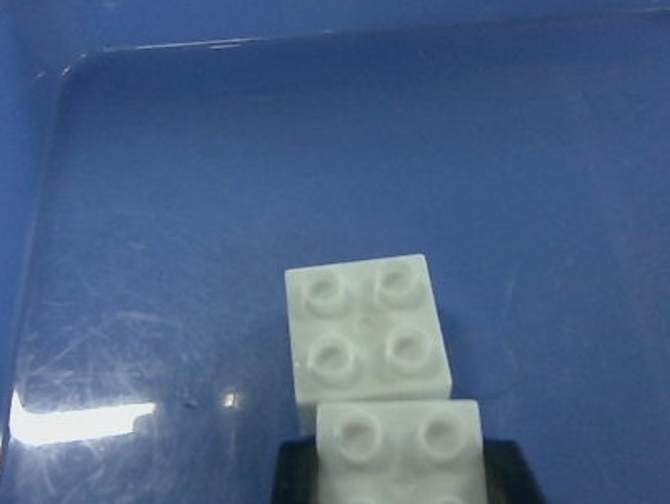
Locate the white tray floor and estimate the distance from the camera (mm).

Not found.

